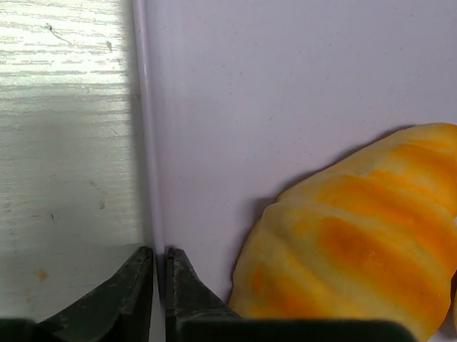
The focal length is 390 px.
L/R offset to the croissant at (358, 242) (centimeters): 6.1 right
